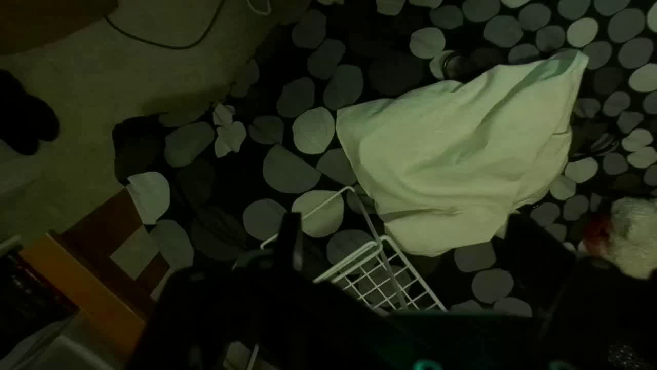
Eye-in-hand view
How far back from the lens is pixel (467,302)? A rough figure will do. Use a full sentence.
Pixel (467,302) lies at roughly 714 millimeters from the camera.
Which lies at the greater depth: pixel (218,108) or pixel (77,95)? Use a full sentence.
In terms of distance to the camera, between pixel (218,108) and pixel (77,95) the larger belongs to pixel (77,95).
Estimate the camera's range to pixel (585,114). A rough figure will do. Use a full sentence.
The scene depth at pixel (585,114) is 586 millimeters.
I'd like the distance from the camera to pixel (643,18). A rough figure will do. Use a full sentence.
The scene depth at pixel (643,18) is 542 millimeters.
Next, the distance between pixel (77,95) and pixel (643,18). A rough figure will do. Use a full sentence.
A string stretched from pixel (77,95) to pixel (643,18) would measure 1688 millimeters.
Say the depth of pixel (365,177). A rough figure will do. Use a full sentence.
Pixel (365,177) is at a depth of 597 millimeters.
Depth of pixel (102,246) from the viewer? A rough figure will do. Use a full sentence.
The depth of pixel (102,246) is 656 millimeters.
